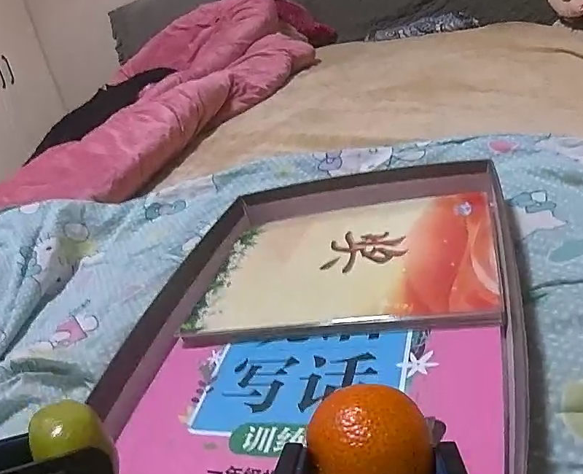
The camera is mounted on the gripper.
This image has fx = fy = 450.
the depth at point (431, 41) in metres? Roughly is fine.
Around 1.3 m.
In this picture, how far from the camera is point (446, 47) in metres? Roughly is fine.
Around 1.1 m.
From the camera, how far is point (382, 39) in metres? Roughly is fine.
Around 1.6 m.
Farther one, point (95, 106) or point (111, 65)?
Point (111, 65).
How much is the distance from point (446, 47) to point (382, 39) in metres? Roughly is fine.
Around 0.6 m.
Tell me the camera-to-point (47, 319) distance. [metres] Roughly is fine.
Around 0.4 m.
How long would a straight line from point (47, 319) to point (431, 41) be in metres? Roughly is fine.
Around 1.3 m.
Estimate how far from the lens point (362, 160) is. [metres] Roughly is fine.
Around 0.5 m.
